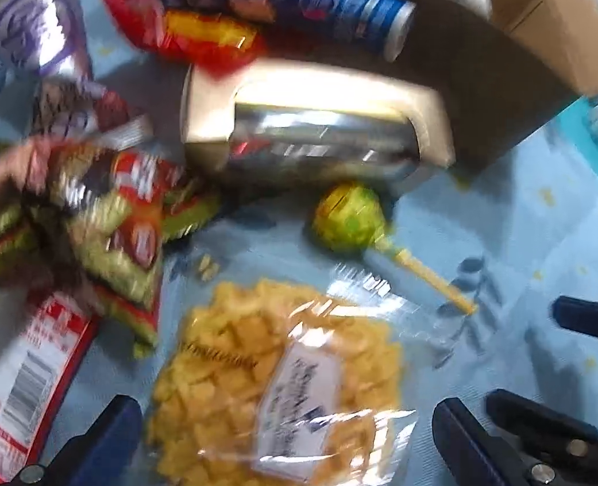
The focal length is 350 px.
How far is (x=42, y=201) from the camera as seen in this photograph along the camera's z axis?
0.070 m

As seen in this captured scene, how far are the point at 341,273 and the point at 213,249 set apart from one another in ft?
0.173

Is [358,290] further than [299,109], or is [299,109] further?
[358,290]

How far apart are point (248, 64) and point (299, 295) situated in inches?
3.33

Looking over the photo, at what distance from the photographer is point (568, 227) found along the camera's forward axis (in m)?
0.208

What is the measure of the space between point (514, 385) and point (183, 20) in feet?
0.802

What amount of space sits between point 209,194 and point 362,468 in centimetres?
10.9

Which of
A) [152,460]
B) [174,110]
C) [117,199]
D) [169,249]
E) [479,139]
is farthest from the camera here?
[479,139]

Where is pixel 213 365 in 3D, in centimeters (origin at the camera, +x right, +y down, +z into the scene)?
(-2.5, 3.6, 9.8)

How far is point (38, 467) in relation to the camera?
0.053 meters

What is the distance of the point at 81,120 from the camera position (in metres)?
0.122

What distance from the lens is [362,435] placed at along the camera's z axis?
0.092m

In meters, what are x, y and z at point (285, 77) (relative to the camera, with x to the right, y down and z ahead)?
(-0.004, -0.060, 0.118)

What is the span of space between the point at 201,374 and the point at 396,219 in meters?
0.112

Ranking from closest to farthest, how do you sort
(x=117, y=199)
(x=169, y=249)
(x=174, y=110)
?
1. (x=117, y=199)
2. (x=169, y=249)
3. (x=174, y=110)

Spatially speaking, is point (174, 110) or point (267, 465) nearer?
point (267, 465)

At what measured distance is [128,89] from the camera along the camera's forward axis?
151mm

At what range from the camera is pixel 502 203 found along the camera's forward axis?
0.622ft

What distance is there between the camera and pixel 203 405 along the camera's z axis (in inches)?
3.59

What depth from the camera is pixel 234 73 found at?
114mm

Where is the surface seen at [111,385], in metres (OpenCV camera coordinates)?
(-0.068, 0.050, 0.107)

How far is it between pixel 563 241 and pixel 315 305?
0.205m

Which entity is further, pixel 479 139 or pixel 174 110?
pixel 479 139
